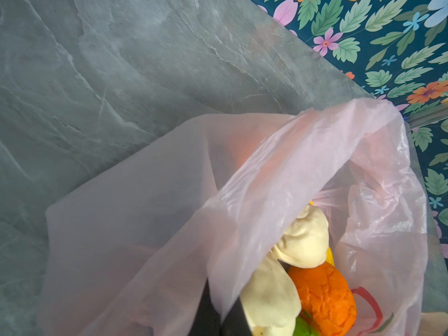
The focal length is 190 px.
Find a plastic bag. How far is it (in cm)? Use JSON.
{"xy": [132, 230], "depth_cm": 15.3}
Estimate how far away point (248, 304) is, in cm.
12.2
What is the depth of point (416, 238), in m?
0.196
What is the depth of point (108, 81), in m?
0.176
